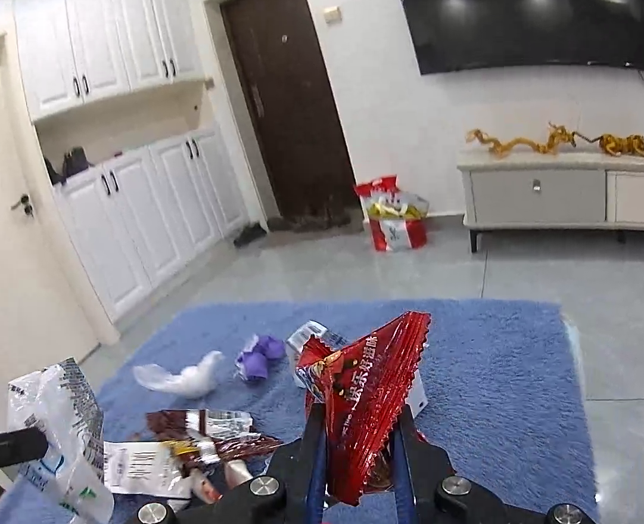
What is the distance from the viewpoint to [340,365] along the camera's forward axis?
0.358 ft

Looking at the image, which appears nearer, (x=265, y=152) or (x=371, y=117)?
(x=371, y=117)

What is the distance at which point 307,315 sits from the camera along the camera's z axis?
453 millimetres

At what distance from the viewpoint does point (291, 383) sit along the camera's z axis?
34.5cm

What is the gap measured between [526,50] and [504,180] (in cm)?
64.8

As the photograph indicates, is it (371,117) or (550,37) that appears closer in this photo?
(550,37)

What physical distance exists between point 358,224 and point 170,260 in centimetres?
124.6

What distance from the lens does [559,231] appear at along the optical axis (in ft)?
4.945

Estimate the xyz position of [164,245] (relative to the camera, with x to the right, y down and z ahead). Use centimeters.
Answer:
(-102.3, -13.3, 225.0)

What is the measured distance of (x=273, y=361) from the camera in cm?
37.8

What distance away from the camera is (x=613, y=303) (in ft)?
3.103

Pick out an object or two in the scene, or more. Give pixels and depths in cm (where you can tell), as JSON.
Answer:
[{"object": "dark door", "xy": [286, 95], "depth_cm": 260.7}, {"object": "red snack wrapper", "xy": [369, 392], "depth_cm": 9.9}, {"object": "low TV cabinet", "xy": [620, 197], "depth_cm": 112.8}, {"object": "red bag", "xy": [394, 213], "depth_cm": 172.0}, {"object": "brown wrapper", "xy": [208, 432]}]

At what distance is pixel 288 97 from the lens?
2.612m

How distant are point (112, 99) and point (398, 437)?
252.1 centimetres

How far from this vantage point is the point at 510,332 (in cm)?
30.9

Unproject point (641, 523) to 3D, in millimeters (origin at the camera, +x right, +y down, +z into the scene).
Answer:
(578, 448, 340)

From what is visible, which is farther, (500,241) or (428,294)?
(500,241)
